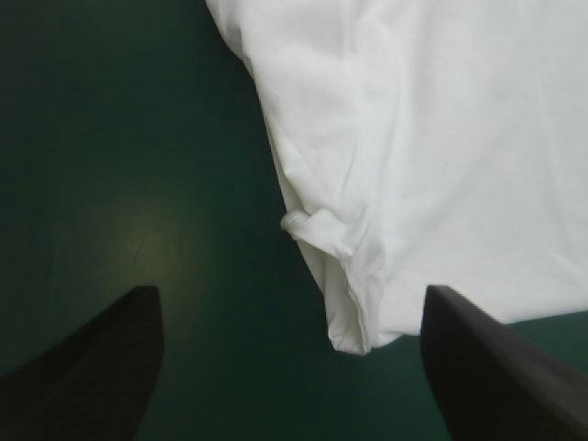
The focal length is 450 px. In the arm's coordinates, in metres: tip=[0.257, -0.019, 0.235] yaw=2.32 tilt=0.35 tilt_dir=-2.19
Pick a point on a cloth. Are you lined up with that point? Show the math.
Cloth: at (427, 121)
Where the gripper would land: (311, 246)
Offset right in the image ≈ 0.070 m
Offset up in the image ≈ 0.072 m
Image right, in the arm's axes = (cos(yaw), sin(yaw)) = (cos(2.32), sin(2.32)) = (-0.681, 0.732)
Image up, in the arm's axes = (-sin(yaw), cos(yaw)) = (-0.732, -0.681)
Move = offset right × image right + offset up × image up = 0.070 × (-0.681, 0.732) + 0.072 × (-0.732, -0.681) = (-0.100, 0.002) m
Goal = tip + move = (0.257, -0.019) + (-0.100, 0.002) = (0.157, -0.017) m
Length of the move = √((-0.100)² + 0.002²) = 0.100 m
Lined up (within 0.02 m)? 0.100 ≥ 0.02, so no
